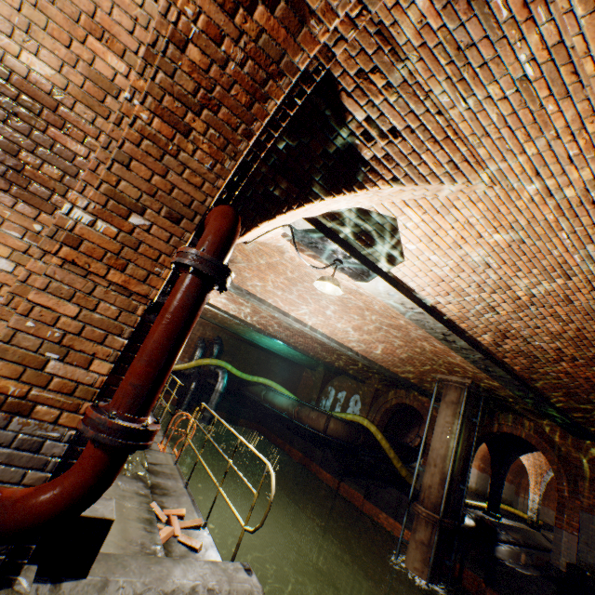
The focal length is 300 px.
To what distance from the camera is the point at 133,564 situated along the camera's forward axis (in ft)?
9.11

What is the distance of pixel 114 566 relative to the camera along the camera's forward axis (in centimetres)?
267

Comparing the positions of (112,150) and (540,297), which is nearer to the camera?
(112,150)

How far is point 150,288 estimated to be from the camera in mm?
2277

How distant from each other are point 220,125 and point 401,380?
12102 mm

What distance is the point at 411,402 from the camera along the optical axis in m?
16.1

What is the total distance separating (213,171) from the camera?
221cm

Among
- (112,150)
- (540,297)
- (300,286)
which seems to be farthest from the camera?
(300,286)

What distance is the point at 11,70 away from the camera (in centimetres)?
221

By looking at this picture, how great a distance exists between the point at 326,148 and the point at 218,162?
1.18m

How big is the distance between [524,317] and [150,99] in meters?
5.67

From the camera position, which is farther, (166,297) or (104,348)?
(166,297)

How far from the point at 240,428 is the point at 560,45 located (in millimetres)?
23110

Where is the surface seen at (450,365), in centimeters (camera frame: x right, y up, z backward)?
(474, -212, -923)

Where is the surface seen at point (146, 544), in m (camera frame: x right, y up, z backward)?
(-1.71, -2.79, -3.36)

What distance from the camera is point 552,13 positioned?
69.0 inches

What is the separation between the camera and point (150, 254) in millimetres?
2264

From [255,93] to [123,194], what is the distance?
1.15 m

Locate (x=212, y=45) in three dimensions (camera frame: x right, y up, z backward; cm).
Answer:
(-50, 147, -173)

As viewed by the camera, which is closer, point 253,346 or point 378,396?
point 378,396

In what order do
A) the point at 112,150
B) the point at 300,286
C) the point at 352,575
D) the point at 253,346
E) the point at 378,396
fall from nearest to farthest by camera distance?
1. the point at 112,150
2. the point at 300,286
3. the point at 352,575
4. the point at 378,396
5. the point at 253,346

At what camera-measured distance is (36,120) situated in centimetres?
235

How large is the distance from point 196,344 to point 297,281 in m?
16.5
